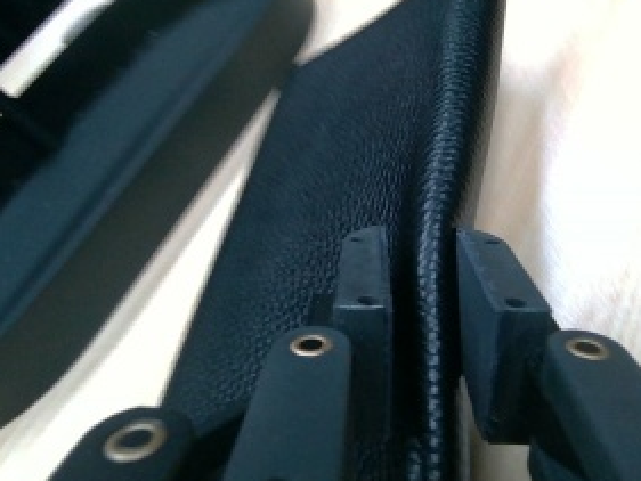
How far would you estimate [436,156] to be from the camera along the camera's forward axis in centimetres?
11.1

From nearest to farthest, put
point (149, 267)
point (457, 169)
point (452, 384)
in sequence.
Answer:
1. point (452, 384)
2. point (457, 169)
3. point (149, 267)

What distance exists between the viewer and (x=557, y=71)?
0.161 m

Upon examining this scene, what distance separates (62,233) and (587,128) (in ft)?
0.777

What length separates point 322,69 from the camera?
19.8cm

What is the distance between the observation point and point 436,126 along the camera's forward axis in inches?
4.64

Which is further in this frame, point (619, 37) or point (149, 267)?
point (149, 267)

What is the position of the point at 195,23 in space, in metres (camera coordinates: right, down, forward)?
(-0.079, -0.138, 0.323)

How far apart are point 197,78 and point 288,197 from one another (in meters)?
0.147

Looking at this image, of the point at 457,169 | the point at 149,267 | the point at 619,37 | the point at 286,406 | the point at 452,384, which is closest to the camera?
the point at 286,406

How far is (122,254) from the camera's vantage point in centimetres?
20.0

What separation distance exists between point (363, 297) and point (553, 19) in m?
0.156

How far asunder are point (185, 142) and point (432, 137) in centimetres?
12.3

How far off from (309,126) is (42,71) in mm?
205

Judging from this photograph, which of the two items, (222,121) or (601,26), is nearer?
(601,26)

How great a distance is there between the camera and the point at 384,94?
0.164 m

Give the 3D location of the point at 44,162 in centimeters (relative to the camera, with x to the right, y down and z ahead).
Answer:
(-16.1, -4.6, 30.8)

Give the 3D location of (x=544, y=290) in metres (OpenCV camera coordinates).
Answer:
(0.059, 0.013, 0.124)

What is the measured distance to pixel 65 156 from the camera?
0.303m

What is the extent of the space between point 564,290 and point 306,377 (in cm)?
8.8

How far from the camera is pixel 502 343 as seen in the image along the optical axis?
7.2 centimetres

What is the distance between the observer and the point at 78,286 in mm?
191

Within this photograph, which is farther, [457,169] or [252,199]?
[252,199]
